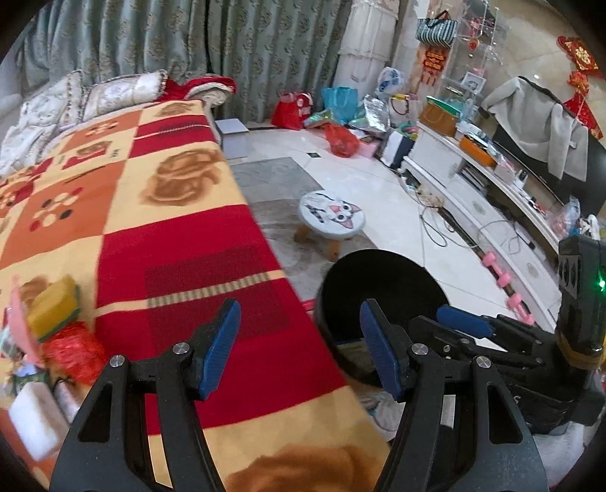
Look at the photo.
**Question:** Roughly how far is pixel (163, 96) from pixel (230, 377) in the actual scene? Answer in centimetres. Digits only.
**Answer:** 160.2

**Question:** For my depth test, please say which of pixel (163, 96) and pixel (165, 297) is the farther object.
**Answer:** pixel (163, 96)

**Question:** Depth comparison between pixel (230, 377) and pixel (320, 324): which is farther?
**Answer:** pixel (320, 324)

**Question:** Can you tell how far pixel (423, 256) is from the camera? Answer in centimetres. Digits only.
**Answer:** 107.0

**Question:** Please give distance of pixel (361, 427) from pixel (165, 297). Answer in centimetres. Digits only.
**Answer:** 23.6

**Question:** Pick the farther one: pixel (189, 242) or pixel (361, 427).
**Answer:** pixel (189, 242)

